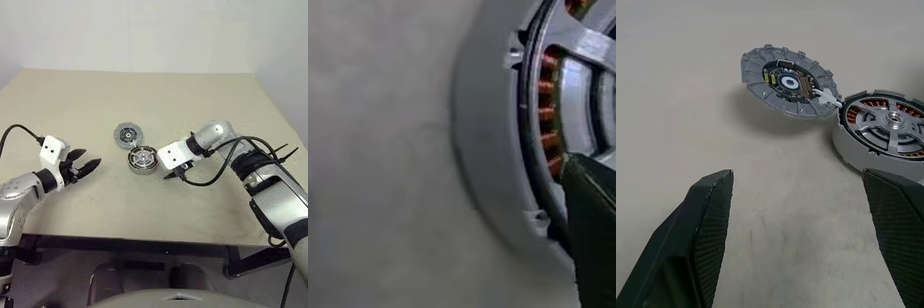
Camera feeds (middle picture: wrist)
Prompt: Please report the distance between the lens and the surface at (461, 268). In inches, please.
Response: 5.0

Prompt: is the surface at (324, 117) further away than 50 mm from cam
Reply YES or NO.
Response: YES

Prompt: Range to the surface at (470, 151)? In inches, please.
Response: 5.0

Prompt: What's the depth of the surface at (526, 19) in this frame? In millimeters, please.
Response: 117

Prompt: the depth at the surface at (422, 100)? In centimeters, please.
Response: 12.5

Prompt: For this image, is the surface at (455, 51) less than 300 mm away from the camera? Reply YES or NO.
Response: YES

